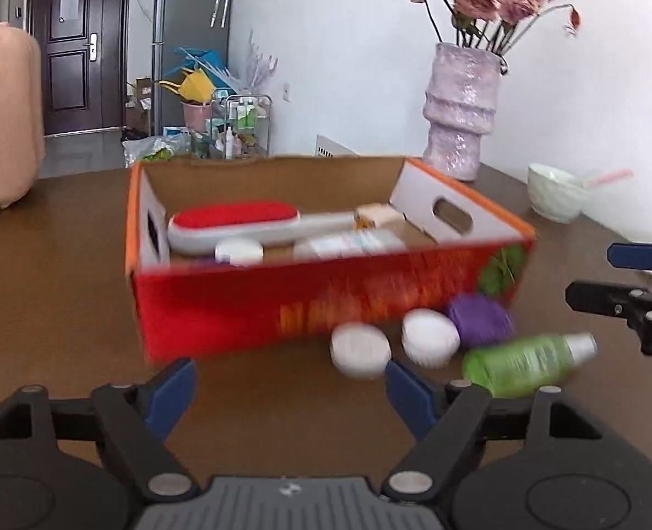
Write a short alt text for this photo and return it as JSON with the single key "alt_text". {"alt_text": "A robot gripper in front of a red cardboard box on a brown table, with white caps, a purple object and a green bottle beside it and a vase of flowers behind."}
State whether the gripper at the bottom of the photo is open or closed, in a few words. It is open
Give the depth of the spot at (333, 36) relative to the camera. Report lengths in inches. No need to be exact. About 57 inches
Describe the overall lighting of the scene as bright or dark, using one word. Bright
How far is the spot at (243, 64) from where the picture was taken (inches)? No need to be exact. About 96 inches
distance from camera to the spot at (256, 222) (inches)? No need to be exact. About 15 inches
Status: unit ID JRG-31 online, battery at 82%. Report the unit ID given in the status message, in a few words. JRG-31
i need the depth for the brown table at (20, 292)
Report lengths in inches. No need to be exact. About 11 inches
